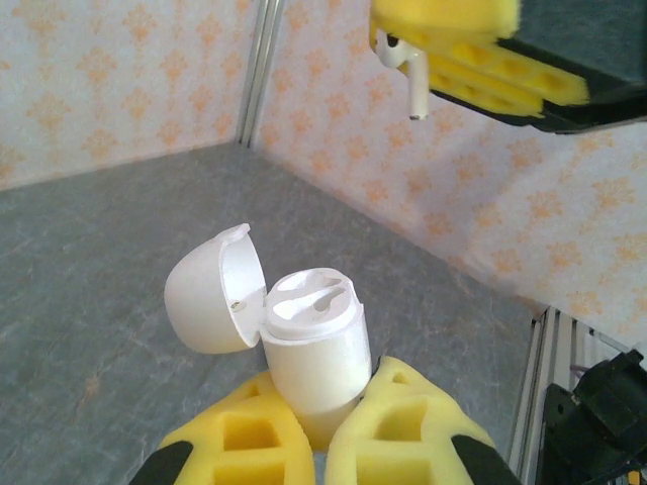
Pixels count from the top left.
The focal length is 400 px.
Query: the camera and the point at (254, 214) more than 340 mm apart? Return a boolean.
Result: true
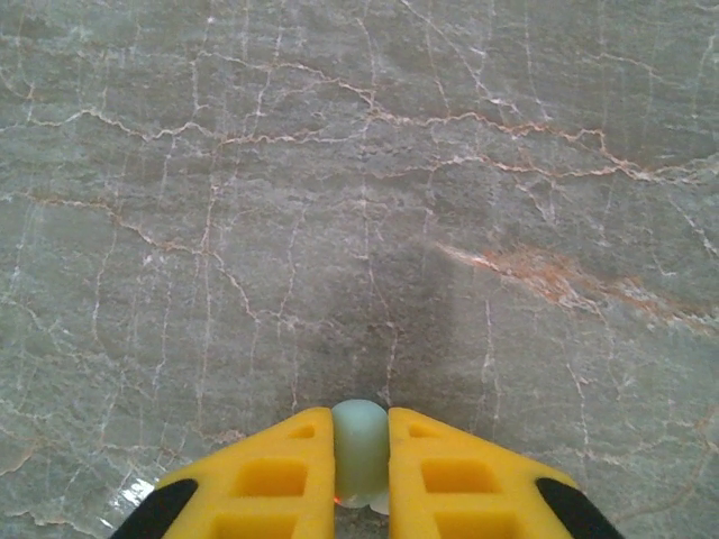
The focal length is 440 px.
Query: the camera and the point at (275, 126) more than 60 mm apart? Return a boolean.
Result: true
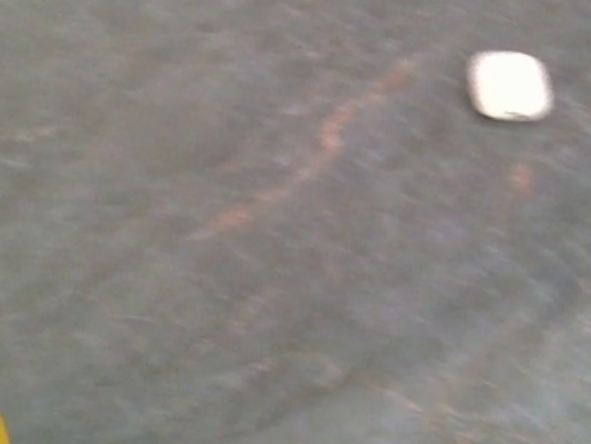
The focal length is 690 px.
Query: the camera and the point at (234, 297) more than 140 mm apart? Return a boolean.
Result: true
